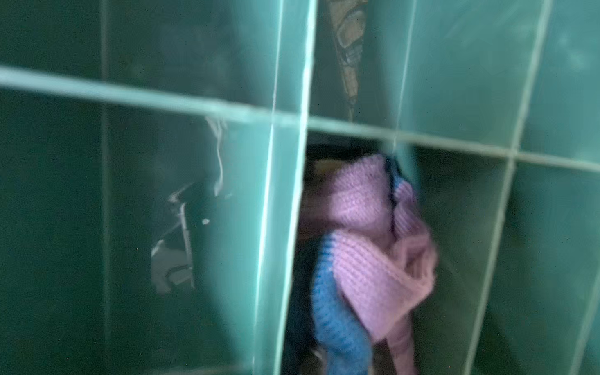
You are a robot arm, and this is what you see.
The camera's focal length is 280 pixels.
Looking at the purple sock at x=371, y=252 and pixel x=114, y=197, the one further back is pixel x=114, y=197.
Of pixel x=100, y=232 and pixel x=349, y=267, the one farther from the camera is pixel x=100, y=232.
The depth of pixel x=195, y=224 is 125 mm.
Measured in 3D, the distance from pixel x=100, y=232 to the purple sock at x=371, y=252 is 104 mm.
Along the camera's viewing axis, pixel x=336, y=316 is 73 mm out.
